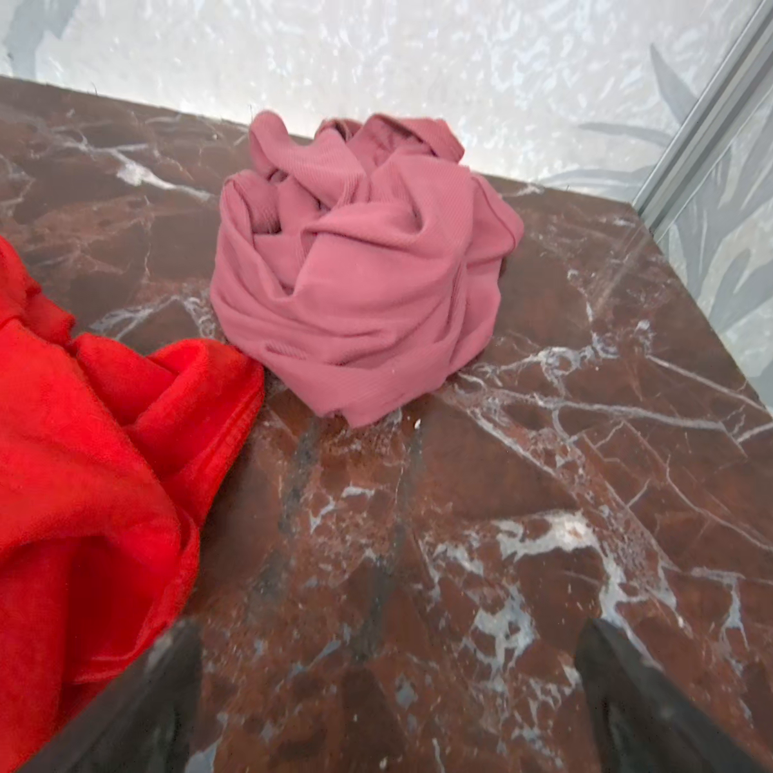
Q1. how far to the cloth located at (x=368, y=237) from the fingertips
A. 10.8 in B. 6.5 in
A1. B.

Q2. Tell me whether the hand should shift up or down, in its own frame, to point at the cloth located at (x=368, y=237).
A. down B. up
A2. B.

